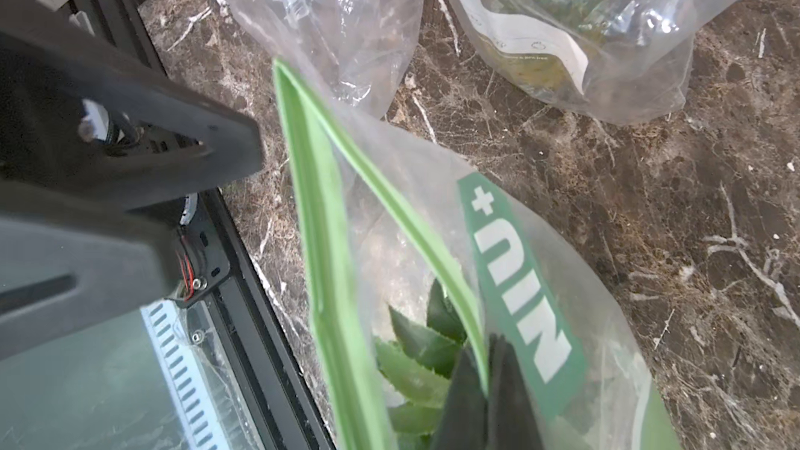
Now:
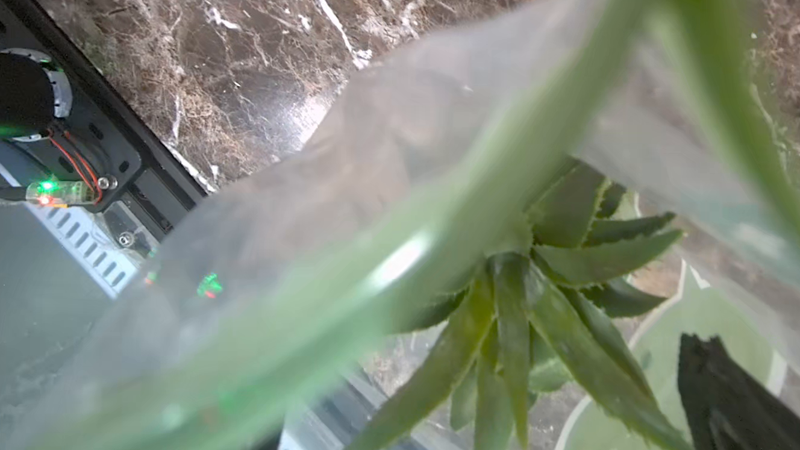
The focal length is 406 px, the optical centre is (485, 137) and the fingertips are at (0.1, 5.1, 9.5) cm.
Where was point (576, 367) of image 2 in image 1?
out of view
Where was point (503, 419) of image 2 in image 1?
out of view
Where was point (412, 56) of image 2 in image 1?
[460, 211]
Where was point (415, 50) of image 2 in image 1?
[464, 207]
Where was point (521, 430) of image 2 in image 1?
out of view
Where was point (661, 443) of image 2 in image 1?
out of view
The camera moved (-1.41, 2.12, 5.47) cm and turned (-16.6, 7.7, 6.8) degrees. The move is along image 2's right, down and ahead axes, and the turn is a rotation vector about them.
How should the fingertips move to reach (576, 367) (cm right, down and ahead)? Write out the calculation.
Match in image 1: out of view, so can't triangulate
Estimated depth ≈ 11.4 cm
Right of the camera ≈ 2.6 cm
Down from the camera ≈ 6.1 cm
Offset = (right, down, depth) - fingertips = (2.6, 6.1, 11.4) - (0.1, 5.1, 9.5) = (2.5, 1.0, 1.9) cm
Between the fingers? maybe
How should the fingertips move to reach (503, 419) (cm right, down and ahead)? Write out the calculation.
Match in image 1: out of view, so can't triangulate
Estimated depth ≈ 11.8 cm
Right of the camera ≈ 0.5 cm
Down from the camera ≈ 7.7 cm
Offset = (right, down, depth) - fingertips = (0.5, 7.7, 11.8) - (0.1, 5.1, 9.5) = (0.4, 2.6, 2.3) cm
Between the fingers? no
